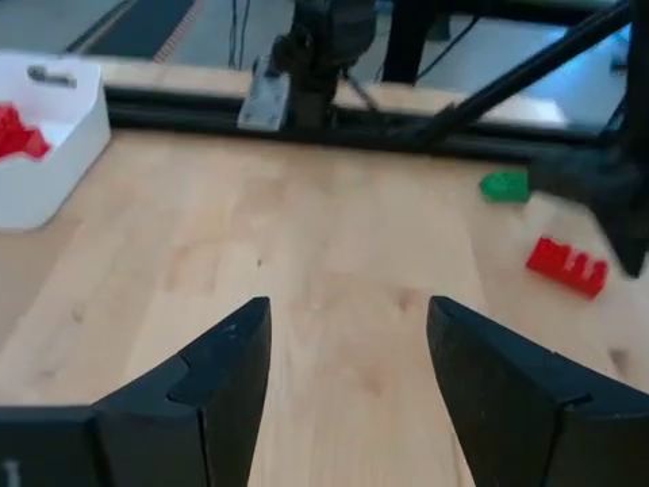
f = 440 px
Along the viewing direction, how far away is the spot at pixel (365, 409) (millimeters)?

The spot at pixel (365, 409) sits 305 mm from the camera.

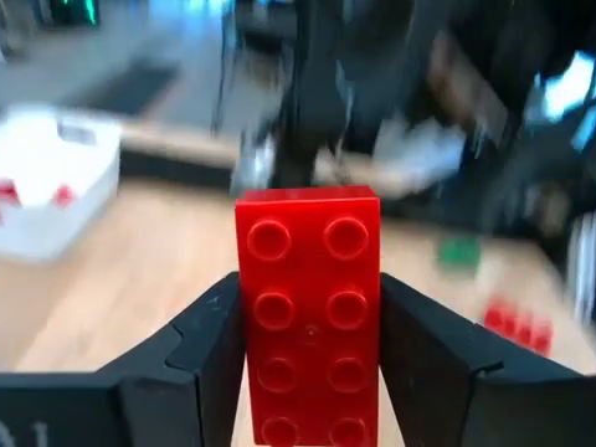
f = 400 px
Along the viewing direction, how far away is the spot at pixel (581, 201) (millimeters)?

The spot at pixel (581, 201) sits 201 mm from the camera.

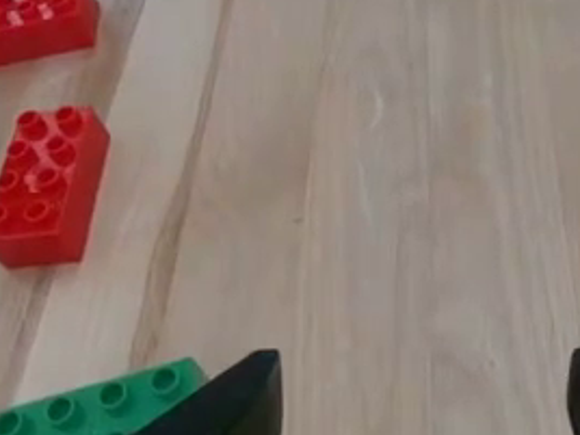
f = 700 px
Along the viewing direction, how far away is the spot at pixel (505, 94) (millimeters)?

The spot at pixel (505, 94) sits 273 mm from the camera.

